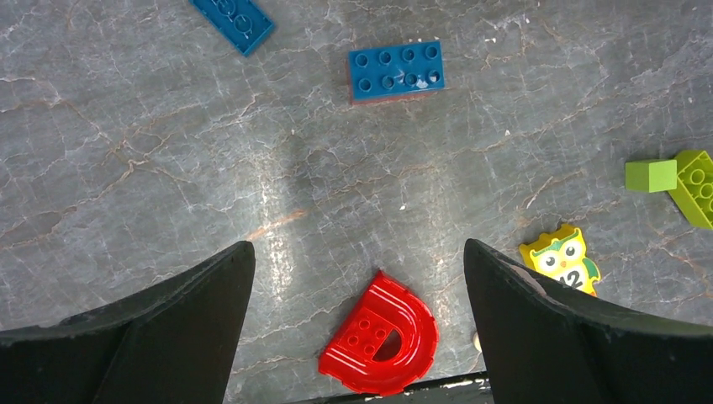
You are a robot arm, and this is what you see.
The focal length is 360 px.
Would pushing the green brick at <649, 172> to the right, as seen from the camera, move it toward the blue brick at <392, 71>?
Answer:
no
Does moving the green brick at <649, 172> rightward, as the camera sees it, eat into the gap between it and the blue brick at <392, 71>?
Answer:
no
